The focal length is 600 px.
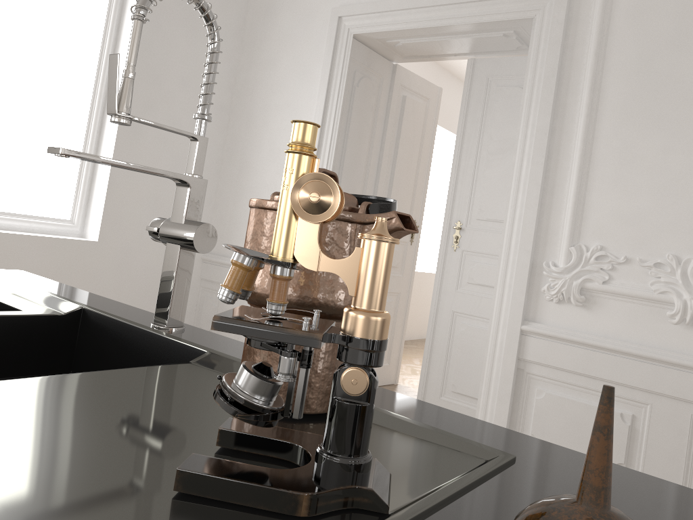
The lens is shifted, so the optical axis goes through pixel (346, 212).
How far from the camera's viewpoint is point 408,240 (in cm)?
471

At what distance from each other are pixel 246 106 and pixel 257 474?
163 inches

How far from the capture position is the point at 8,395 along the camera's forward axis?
1.97 ft

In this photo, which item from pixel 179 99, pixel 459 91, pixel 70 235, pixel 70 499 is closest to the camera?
pixel 70 499

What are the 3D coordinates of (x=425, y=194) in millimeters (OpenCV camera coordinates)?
(634, -140, 4811)

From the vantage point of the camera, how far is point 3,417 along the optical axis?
539mm

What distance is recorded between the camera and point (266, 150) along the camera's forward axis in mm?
4246

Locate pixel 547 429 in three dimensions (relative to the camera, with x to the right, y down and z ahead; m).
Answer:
(0.97, 1.05, 2.89)

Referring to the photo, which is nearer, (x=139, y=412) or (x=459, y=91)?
(x=139, y=412)

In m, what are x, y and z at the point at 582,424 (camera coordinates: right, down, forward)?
(1.11, 0.99, 2.81)

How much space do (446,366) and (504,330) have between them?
35.2 inches

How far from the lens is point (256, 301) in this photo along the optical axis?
0.67m

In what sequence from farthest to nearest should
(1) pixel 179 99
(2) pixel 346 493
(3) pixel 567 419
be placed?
(1) pixel 179 99 → (3) pixel 567 419 → (2) pixel 346 493

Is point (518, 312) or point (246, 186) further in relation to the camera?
point (246, 186)

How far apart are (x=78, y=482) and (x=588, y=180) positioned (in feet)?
9.50

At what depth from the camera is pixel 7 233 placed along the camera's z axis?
331 centimetres

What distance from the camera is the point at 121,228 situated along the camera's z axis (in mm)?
3878

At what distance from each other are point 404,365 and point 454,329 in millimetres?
1803

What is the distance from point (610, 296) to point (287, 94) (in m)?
2.48

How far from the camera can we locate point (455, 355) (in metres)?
3.85

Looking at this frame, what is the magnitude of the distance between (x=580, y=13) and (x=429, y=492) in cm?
308

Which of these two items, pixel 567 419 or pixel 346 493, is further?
pixel 567 419

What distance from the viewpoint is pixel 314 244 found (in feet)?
1.61
